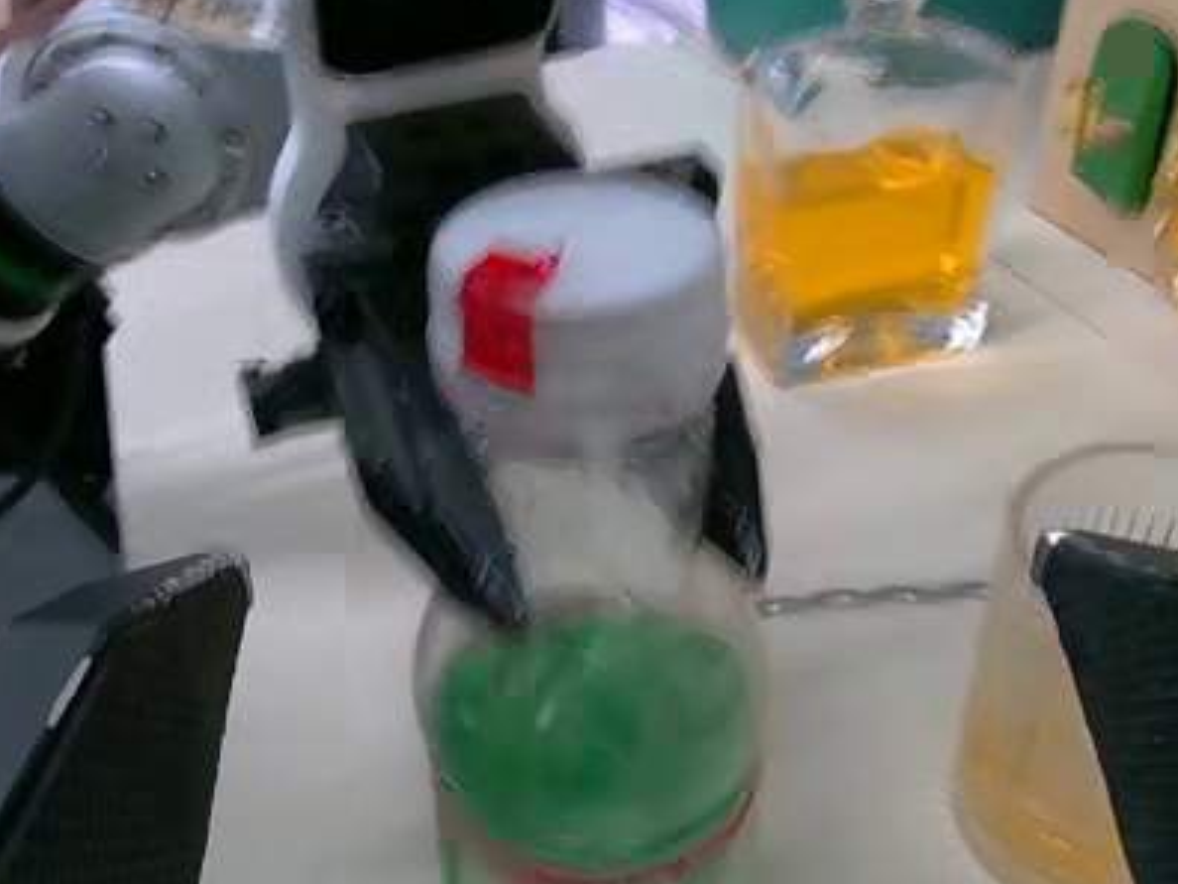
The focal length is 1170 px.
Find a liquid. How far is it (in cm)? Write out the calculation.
Location: (864, 239)
Edge pixels: (853, 367), (870, 144)
Size in the image = sqrt((870 - 853)^2 + (367 - 144)^2) = 224 px
Real size ≈ 8.6 cm
Distance from the camera = focal length * real size / size in the image = 1170 * 8.6 / 224 = 44.9 cm
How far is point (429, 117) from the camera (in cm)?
20.6
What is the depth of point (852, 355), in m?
0.46
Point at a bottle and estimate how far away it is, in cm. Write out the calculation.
Location: (876, 120)
Edge pixels: (738, 169), (994, 184)
Size in the image = sqrt((994 - 738)^2 + (184 - 169)^2) = 256 px
Real size ≈ 9.3 cm
Distance from the camera = focal length * real size / size in the image = 1170 * 9.3 / 256 = 42.5 cm
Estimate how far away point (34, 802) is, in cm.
6.2
